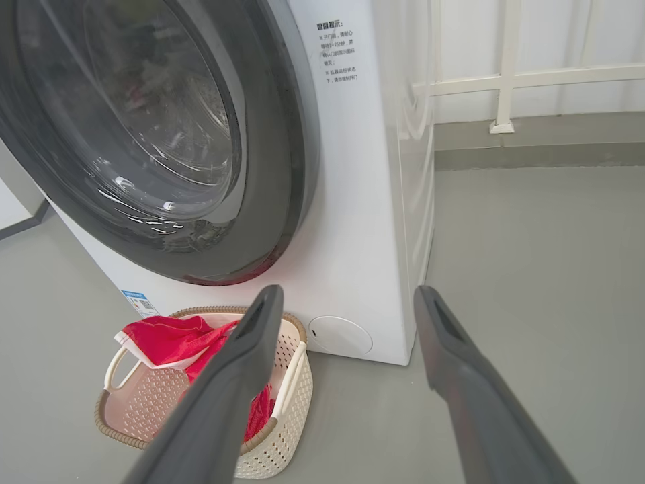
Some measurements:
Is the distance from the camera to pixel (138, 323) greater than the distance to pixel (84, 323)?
No

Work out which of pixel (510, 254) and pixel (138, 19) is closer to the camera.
The nearer one is pixel (138, 19).

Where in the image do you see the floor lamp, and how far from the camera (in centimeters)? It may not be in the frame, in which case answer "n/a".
n/a

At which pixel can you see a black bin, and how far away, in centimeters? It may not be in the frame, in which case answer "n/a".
n/a

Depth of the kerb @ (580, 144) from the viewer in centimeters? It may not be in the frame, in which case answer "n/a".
Roughly 84.7cm.

